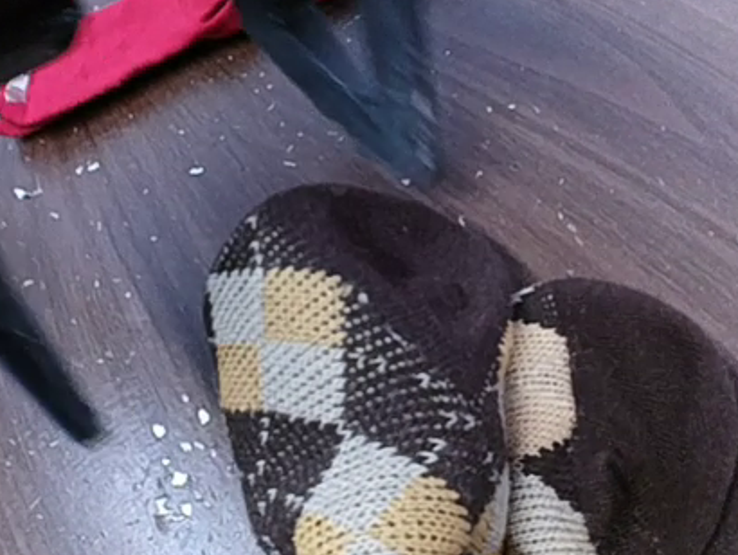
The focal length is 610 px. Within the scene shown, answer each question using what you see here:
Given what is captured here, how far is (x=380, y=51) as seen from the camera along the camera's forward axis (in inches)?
5.30

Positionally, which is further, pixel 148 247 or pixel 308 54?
pixel 148 247

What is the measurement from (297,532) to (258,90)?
0.168 m

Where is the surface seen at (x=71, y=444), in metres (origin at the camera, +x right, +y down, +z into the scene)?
(-0.082, 0.046, 0.151)

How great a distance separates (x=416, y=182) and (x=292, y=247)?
0.250ft

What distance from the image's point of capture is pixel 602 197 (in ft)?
0.499

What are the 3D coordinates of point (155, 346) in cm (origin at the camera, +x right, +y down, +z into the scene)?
(-5.9, 1.9, 16.1)

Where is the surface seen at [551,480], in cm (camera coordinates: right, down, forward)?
(3.2, 3.6, 10.0)

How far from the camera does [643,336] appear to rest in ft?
0.380

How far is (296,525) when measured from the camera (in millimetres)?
83

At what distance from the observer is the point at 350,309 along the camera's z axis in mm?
95

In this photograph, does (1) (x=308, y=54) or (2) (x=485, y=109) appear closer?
(1) (x=308, y=54)

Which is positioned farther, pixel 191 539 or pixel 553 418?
pixel 191 539

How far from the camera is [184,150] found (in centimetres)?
20.3

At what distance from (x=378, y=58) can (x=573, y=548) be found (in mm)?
111

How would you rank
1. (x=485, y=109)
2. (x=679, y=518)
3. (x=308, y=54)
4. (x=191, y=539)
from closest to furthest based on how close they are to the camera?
(x=679, y=518)
(x=191, y=539)
(x=308, y=54)
(x=485, y=109)

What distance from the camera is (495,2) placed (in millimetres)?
208

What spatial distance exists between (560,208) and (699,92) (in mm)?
64

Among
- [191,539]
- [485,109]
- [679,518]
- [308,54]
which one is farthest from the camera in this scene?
[485,109]

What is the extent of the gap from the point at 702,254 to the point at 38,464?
185 mm

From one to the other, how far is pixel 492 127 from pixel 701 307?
0.080 metres

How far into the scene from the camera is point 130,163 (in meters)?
0.207

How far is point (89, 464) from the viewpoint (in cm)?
14.6
